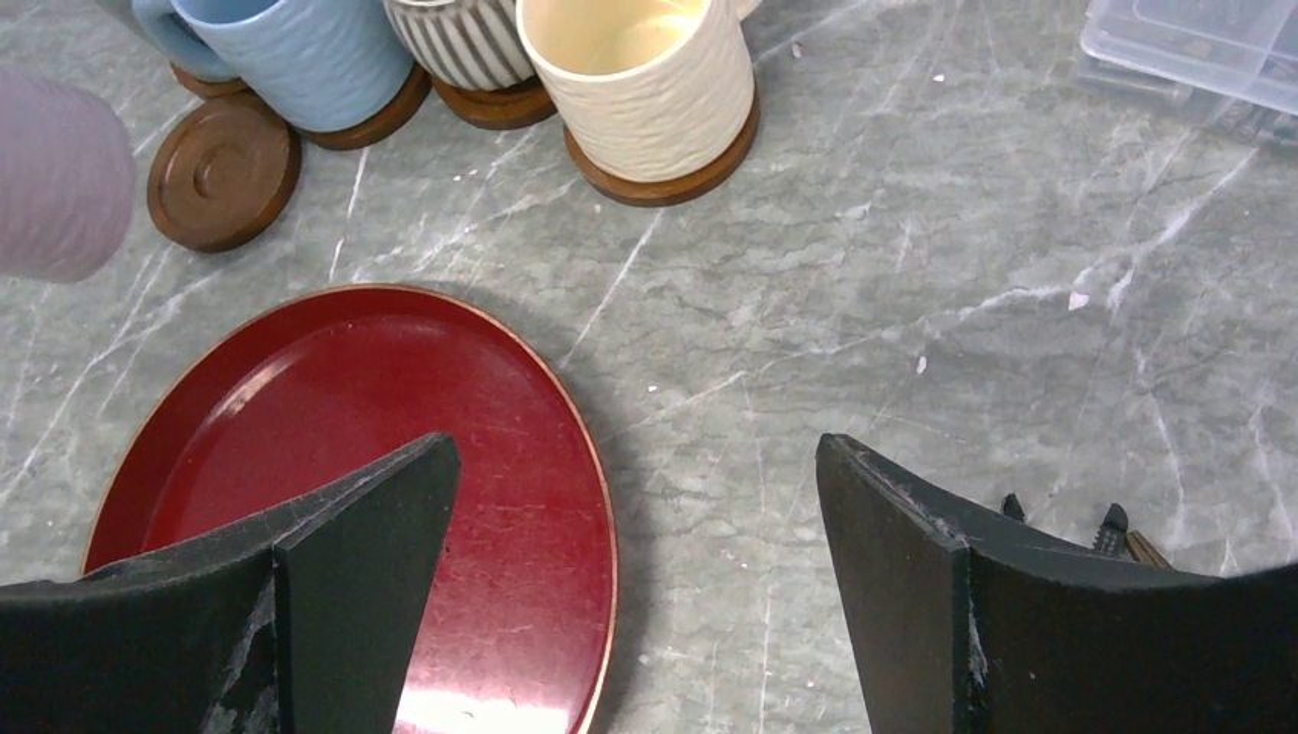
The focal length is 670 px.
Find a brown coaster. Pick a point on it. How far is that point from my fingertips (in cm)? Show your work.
Where the fingertips would meet: at (635, 447), depth: about 14.9 cm
Brown coaster: at (394, 115), depth: about 40.5 cm
Forward = object depth - fingertip depth = 40.5 - 14.9 = 25.6 cm
Right of the fingertips: about -15.8 cm
Down from the fingertips: about -17.1 cm
Total distance = sqrt(forward^2 + right^2 + down^2) = sqrt(25.6^2 + (-15.8)^2 + (-17.1)^2) = 34.6 cm
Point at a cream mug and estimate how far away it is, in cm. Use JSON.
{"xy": [655, 60], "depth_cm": 27.1}
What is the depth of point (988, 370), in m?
0.302
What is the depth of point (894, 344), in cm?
31.5
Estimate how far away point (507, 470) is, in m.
0.340
